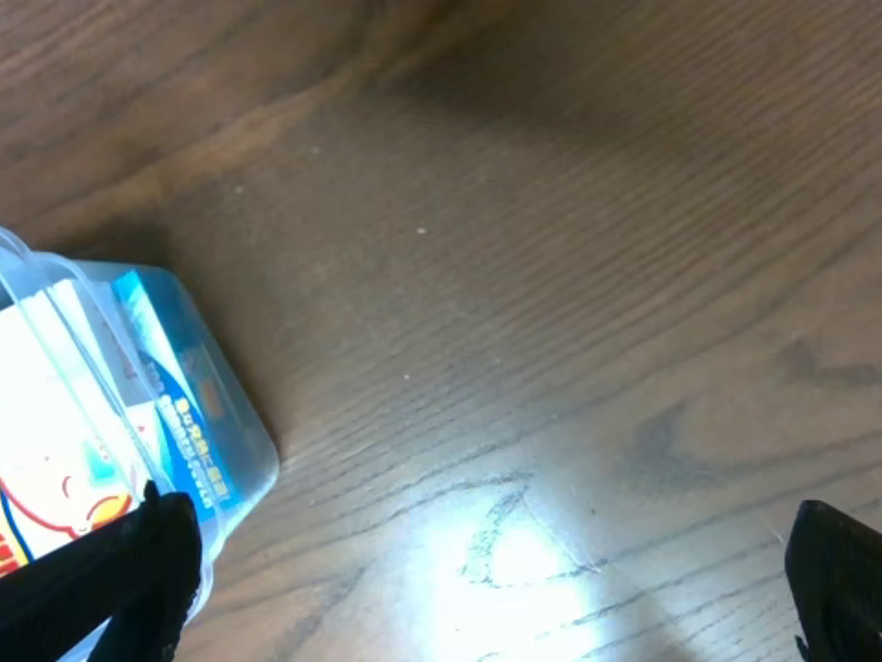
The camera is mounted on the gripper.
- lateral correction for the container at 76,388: left
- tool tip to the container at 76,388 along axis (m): 0.100
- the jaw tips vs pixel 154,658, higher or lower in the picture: higher
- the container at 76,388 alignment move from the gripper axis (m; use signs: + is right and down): (-0.141, 0.030)
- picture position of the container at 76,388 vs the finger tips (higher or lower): higher
